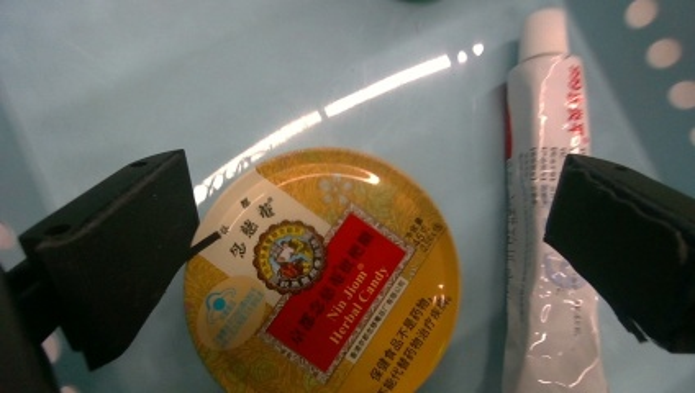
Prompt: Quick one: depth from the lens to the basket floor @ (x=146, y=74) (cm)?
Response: approximately 11.4cm

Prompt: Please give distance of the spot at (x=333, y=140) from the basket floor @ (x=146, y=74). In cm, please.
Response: approximately 6.4cm

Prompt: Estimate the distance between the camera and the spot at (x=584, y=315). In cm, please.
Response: approximately 10.3cm

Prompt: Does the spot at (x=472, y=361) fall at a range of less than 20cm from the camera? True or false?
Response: true

